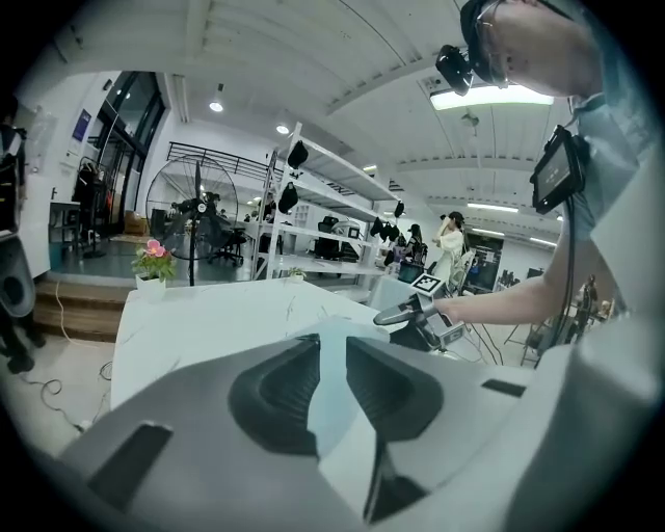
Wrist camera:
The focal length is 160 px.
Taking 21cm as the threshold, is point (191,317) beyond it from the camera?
yes

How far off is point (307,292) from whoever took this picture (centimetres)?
approximately 64.4cm

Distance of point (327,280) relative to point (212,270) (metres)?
approximately 1.922m

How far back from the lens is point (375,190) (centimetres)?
approximately 221.7cm

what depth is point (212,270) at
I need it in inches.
approximately 76.3in

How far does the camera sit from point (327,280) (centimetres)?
approximately 292.4cm

